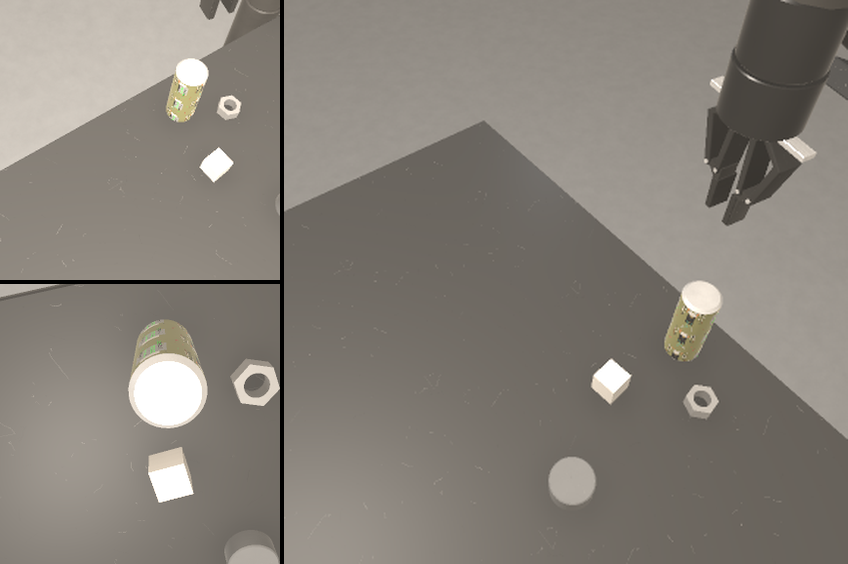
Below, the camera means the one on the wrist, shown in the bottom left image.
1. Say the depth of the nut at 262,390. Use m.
The range from the camera to the nut at 262,390 is 0.404 metres.
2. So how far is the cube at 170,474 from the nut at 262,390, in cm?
The direct distance between the cube at 170,474 and the nut at 262,390 works out to 12.2 centimetres.
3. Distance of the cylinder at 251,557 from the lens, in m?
The z-distance from the camera to the cylinder at 251,557 is 0.463 metres.
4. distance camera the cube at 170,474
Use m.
The depth of the cube at 170,474 is 0.415 metres.
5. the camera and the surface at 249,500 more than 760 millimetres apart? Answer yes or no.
No.
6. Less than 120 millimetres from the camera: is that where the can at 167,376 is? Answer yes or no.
No.
